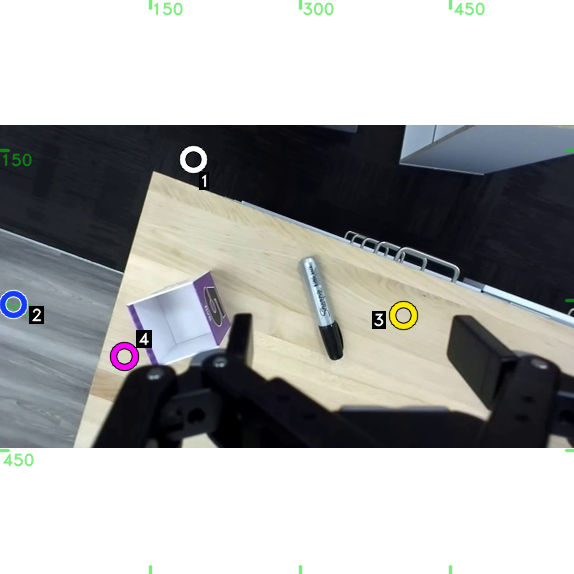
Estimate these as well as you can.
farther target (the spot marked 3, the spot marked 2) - the spot marked 2
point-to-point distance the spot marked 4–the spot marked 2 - 1270 mm
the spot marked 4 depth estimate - 506 mm
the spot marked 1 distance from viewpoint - 1302 mm
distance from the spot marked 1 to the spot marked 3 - 1071 mm
